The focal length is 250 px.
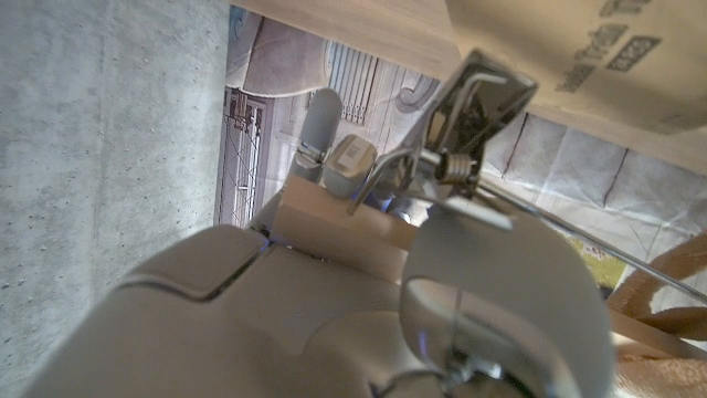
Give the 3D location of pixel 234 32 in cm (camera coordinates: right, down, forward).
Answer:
(-26.7, -35.0, 53.2)

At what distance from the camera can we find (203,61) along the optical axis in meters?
0.581

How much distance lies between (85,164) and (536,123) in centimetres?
82.7

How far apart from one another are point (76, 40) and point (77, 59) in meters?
0.024

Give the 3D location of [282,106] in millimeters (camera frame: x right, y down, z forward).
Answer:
(-171, -211, 556)

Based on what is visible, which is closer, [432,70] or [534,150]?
[432,70]

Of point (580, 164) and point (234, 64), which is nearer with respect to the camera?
point (580, 164)

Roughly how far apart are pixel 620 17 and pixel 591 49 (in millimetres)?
25

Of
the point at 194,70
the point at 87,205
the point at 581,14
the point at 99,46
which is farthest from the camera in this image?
the point at 194,70

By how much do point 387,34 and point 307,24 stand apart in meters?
0.174

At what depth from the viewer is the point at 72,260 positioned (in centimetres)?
46.0

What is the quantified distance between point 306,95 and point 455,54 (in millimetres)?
325

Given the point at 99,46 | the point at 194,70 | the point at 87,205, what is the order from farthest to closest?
1. the point at 194,70
2. the point at 87,205
3. the point at 99,46

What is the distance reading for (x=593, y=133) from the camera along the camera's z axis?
0.442 metres

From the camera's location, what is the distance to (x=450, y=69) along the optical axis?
0.400m

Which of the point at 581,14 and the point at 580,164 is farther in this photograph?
the point at 580,164

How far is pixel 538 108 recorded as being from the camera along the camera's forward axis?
42.7cm

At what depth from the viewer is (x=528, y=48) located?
0.436 ft

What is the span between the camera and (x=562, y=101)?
18.0cm

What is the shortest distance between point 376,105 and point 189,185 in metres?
0.540

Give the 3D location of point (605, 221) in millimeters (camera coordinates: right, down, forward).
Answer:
(480, 25, 475)

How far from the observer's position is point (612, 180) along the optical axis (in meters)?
0.467

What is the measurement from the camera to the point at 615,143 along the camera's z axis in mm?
451
